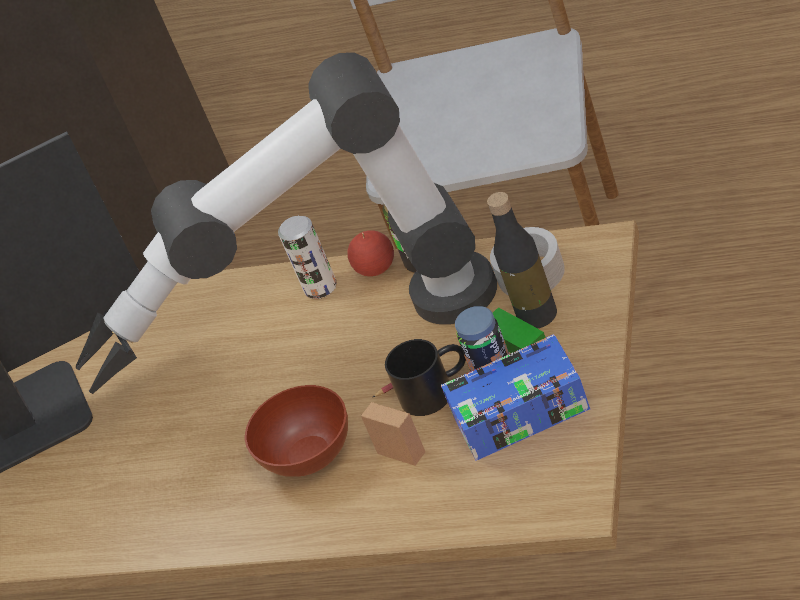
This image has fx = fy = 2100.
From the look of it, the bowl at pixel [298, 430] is 3.0 m from the camera.
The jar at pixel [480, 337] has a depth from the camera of 2.9 m.
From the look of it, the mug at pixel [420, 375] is 2.9 m from the camera.
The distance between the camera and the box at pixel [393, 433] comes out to 2.9 m.
